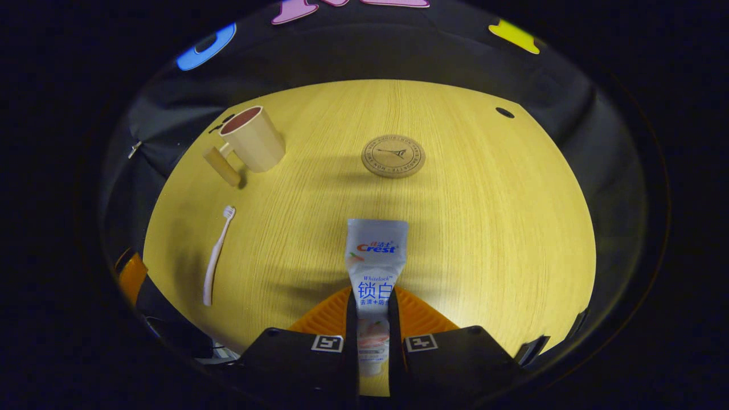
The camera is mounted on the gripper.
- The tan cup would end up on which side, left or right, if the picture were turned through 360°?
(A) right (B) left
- (B)
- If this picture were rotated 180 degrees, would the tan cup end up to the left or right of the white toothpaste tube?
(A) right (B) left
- (A)
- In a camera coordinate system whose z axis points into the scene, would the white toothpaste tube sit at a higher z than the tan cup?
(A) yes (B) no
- (B)
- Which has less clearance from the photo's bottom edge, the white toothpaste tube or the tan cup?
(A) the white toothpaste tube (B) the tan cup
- (A)
